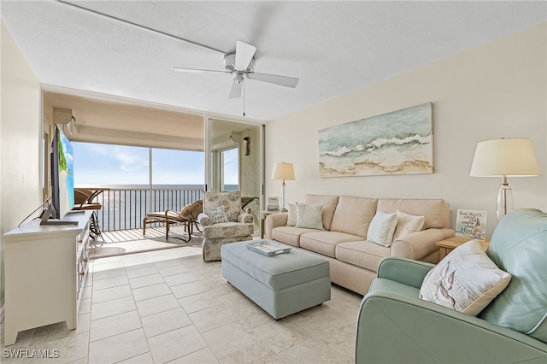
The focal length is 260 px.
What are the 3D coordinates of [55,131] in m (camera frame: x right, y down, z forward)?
(-1.88, -0.44, 2.22)

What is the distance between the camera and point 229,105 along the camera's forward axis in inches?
174

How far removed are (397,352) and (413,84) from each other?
2.93 metres

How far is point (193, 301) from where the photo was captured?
8.03ft

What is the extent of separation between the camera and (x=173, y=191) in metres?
7.26

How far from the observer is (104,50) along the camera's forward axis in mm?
2576

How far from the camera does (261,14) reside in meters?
2.03

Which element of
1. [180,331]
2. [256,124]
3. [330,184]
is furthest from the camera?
[256,124]

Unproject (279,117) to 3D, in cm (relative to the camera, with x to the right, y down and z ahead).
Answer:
(11, -131, 524)

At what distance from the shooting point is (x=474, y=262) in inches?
45.7

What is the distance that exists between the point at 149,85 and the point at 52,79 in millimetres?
1186

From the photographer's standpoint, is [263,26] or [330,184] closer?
[263,26]

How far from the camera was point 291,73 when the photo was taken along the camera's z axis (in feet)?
10.2

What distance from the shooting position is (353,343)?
5.88 ft

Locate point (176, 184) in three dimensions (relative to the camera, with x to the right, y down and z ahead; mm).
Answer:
(-2788, 86, 7410)

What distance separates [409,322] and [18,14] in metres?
3.36

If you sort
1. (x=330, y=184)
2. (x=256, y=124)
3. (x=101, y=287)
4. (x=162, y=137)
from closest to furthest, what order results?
(x=101, y=287), (x=330, y=184), (x=256, y=124), (x=162, y=137)

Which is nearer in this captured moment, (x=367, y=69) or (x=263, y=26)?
(x=263, y=26)

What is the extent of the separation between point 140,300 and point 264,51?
272 centimetres

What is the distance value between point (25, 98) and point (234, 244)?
2772mm

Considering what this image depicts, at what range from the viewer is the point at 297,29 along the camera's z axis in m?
2.22

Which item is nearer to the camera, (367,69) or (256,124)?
(367,69)

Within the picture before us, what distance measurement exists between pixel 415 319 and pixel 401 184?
7.87 feet
